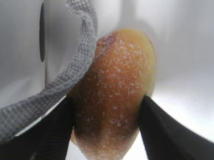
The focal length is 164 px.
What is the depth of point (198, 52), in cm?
12.7
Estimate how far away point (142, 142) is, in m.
0.164
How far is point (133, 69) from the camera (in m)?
0.104
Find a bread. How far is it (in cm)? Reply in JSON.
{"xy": [114, 83], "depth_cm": 10.0}
